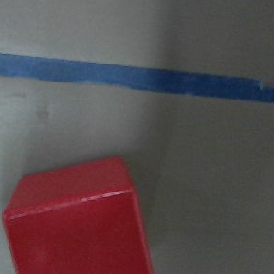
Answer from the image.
The camera sees the red block at (82, 246) at a depth of 15.4 centimetres.
The camera sees the spot at pixel (77, 142) at a depth of 19.6 centimetres.
The camera sees the spot at pixel (149, 187) at a depth of 20.3 centimetres.
